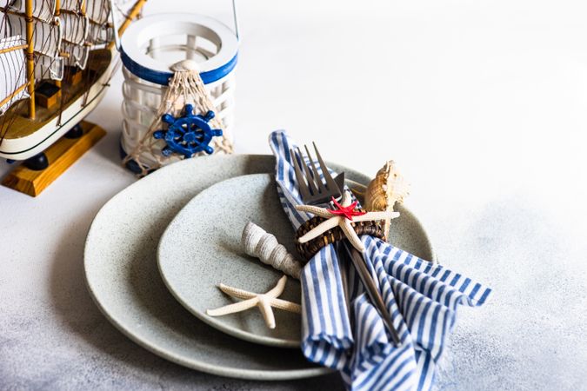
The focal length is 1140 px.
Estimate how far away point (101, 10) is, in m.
0.97
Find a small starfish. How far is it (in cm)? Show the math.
Position in the image: (342, 220)
Edge pixels: (296, 208), (398, 215)
Size in the image = √((398 - 296)² + (215 - 208)²) = 102 px
Physical size ≈ 7.5 cm
Depth = focal length × physical size / size in the image = 1140 × 7.5 / 102 = 83.8 cm
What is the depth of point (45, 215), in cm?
93.1
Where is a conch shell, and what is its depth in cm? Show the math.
Position in the image: (386, 191)
Edge pixels: (385, 239), (393, 161)
Size in the image = √((393 - 385)² + (239 - 161)²) = 78 px
Physical size ≈ 6.1 cm
Depth = focal length × physical size / size in the image = 1140 × 6.1 / 78 = 89.2 cm
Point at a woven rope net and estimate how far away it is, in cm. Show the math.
Position in the image: (175, 106)
Edge pixels: (143, 175), (201, 77)
Size in the image = √((201 - 143)² + (175 - 77)²) = 114 px
Physical size ≈ 9.4 cm
Depth = focal length × physical size / size in the image = 1140 × 9.4 / 114 = 94.0 cm
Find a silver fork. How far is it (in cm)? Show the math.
Position in the image: (323, 198)
Edge pixels: (298, 148), (396, 344)
Size in the image = √((396 - 298)² + (344 - 148)²) = 219 px
Physical size ≈ 17.0 cm
Depth = focal length × physical size / size in the image = 1140 × 17.0 / 219 = 88.5 cm
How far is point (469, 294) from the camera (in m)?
0.80
